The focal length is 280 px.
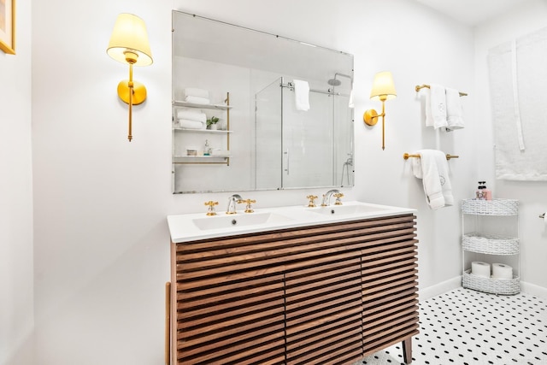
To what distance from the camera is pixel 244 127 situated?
173cm

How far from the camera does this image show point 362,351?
1513 millimetres

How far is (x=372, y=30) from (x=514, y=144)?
1.75 m

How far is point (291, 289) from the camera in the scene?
1.28 m

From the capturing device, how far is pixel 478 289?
2.69 metres

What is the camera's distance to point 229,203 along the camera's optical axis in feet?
5.23

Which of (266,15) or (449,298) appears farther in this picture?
(449,298)

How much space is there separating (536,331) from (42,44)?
11.4ft

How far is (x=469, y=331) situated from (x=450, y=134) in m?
1.73

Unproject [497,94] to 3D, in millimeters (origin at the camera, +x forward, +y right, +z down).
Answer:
(2721, 2195, -861)

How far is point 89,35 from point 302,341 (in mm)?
1802

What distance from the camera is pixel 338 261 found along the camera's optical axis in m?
1.41

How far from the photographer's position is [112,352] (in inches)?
56.3

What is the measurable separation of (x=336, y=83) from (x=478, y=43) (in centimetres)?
202

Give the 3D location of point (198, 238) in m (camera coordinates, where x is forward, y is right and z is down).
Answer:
(1.08, -0.29, 0.21)

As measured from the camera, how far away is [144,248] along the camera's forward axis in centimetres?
149

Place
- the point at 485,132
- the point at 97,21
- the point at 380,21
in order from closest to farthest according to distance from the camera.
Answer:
the point at 97,21 < the point at 380,21 < the point at 485,132

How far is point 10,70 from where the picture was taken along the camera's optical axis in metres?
1.11

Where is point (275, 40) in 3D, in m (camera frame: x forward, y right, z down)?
(1.83, 0.01, -0.93)

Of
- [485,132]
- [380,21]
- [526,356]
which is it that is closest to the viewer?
[526,356]

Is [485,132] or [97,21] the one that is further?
[485,132]

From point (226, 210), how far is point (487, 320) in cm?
217

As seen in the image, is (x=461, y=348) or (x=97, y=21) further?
(x=461, y=348)
